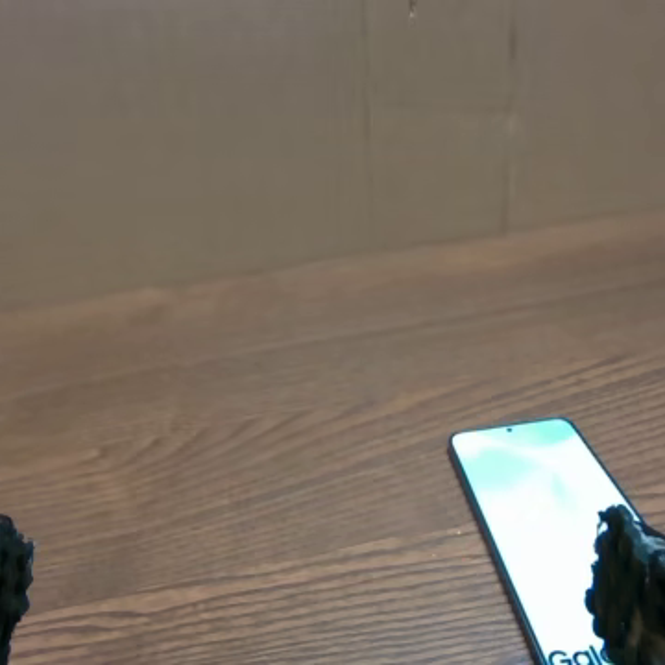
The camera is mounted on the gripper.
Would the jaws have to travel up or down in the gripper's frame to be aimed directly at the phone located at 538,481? down
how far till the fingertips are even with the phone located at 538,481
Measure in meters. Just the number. 0.182
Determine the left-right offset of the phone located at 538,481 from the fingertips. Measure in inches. 4.7 to the right
